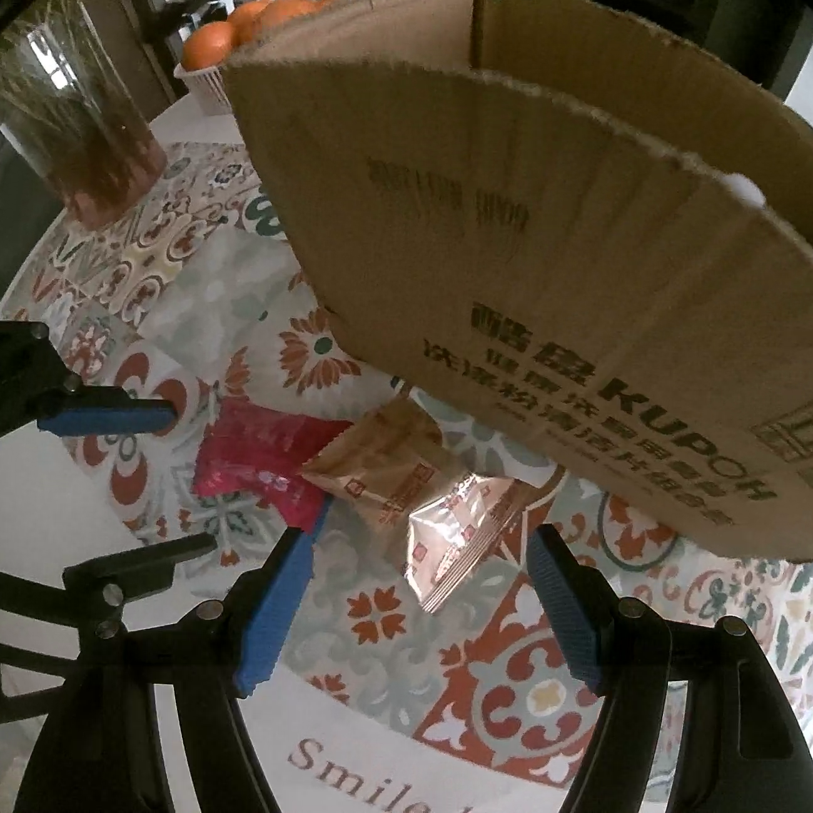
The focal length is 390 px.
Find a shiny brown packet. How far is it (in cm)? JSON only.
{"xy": [463, 538], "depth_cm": 14.2}
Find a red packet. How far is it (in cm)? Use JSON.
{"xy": [262, 463], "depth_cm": 15.0}
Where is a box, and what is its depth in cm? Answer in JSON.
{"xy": [569, 269], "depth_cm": 6.1}
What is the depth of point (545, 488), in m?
0.171
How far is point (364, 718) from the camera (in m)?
0.146
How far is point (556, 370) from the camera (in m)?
0.095
